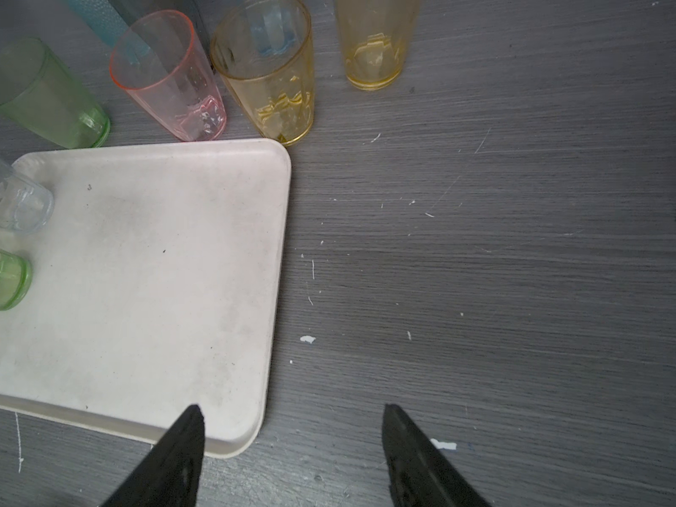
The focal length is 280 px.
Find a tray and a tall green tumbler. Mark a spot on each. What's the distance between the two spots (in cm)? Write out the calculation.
Tray: pixel (138, 330), depth ~ 27.6 cm
Tall green tumbler: pixel (31, 88), depth ~ 27.5 cm
Difference across the image ~ 24.2 cm
Depth difference = 27.6 - 27.5 = 0.1 cm
Distance = sqrt(difference across the image**2 + depth difference**2) = sqrt(24.2**2 + 0.1**2) = 24.2 cm
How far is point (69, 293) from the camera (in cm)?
30.4
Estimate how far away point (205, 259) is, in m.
0.28
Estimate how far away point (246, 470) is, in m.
0.23
